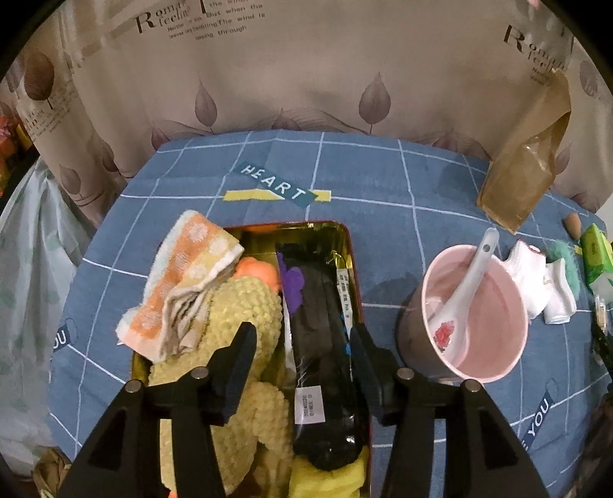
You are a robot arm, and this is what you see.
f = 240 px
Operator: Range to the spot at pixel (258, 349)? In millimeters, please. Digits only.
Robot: 148
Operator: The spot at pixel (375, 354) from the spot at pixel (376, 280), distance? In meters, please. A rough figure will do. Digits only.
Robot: 0.13
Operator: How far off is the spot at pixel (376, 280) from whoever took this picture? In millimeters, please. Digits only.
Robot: 212
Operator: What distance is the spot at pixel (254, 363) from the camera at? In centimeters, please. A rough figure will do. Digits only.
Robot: 14
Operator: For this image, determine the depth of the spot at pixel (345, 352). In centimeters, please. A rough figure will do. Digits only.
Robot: 14
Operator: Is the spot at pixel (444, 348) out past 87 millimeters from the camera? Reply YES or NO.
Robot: YES
